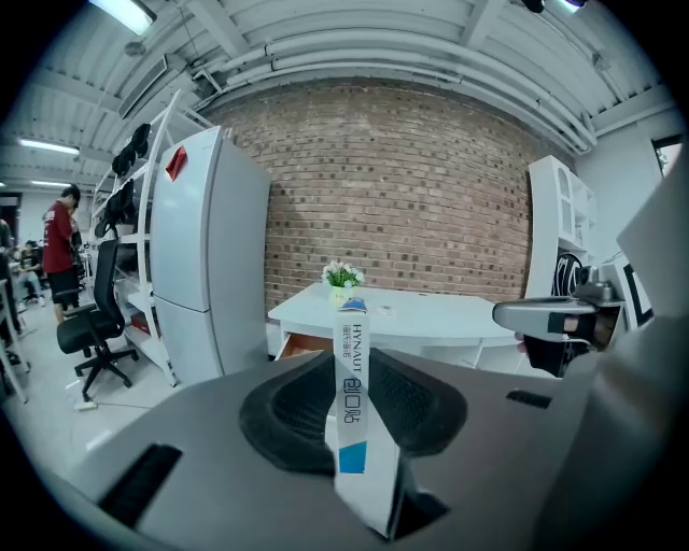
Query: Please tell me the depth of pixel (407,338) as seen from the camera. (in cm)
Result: 50.3
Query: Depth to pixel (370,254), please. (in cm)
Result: 106.7
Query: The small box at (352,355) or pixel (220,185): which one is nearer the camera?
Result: small box at (352,355)
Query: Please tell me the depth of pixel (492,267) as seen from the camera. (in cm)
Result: 100.3
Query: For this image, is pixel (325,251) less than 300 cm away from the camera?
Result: Yes
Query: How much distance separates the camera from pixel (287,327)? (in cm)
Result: 60.4
